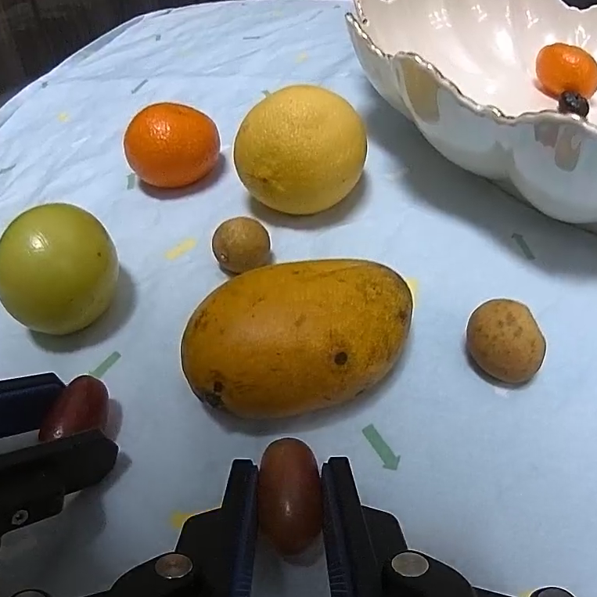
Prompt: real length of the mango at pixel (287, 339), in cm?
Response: 6.9 centimeters

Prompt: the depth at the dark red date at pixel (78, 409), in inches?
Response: 5.2 inches

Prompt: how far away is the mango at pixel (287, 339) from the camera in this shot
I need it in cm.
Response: 12.6 centimeters

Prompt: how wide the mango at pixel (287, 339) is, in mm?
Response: 44 millimeters

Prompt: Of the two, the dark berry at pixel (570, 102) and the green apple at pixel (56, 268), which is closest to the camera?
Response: the green apple

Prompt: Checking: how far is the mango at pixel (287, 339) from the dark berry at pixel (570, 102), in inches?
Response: 10.0 inches

